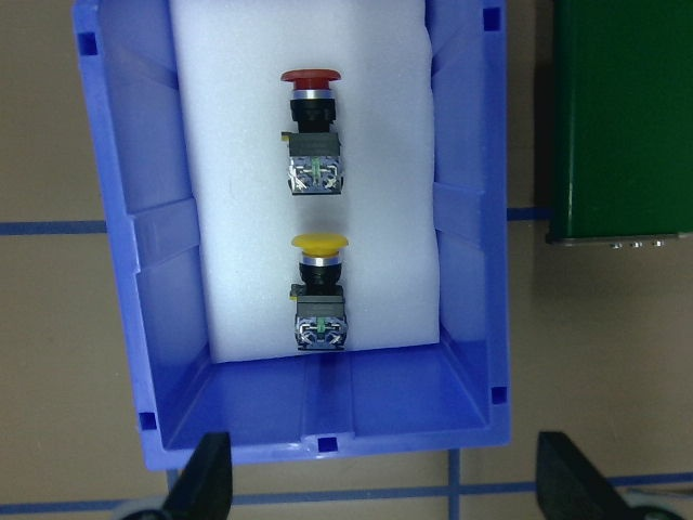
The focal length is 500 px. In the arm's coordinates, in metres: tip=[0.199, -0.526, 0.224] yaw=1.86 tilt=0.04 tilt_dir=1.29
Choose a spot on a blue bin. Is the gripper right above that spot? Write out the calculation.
Blue bin: at (439, 395)
Spot straight below the gripper: (358, 301)
Offset right in the image ≈ 0.046 m
Offset up in the image ≈ -0.046 m
Image right, in the arm's axes = (cos(yaw), sin(yaw)) = (cos(1.86), sin(1.86)) = (-0.285, 0.958)
Image up, in the arm's axes = (-sin(yaw), cos(yaw)) = (-0.958, -0.285)
Move = offset right × image right + offset up × image up = 0.046 × (-0.285, 0.958) + (-0.046) × (-0.958, -0.285) = (0.031, 0.057) m
Goal = tip + move = (0.199, -0.526) + (0.031, 0.057) = (0.230, -0.469) m
Distance to move = √(0.031² + 0.057²) = 0.065 m
Lined up (within 0.02 m)? 0.065 ≥ 0.02, so no
